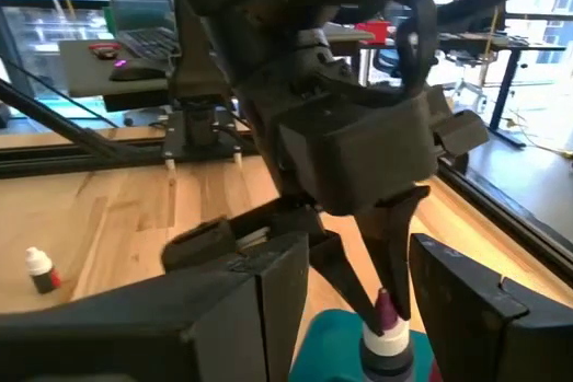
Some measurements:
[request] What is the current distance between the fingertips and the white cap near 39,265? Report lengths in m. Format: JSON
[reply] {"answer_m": 0.360}
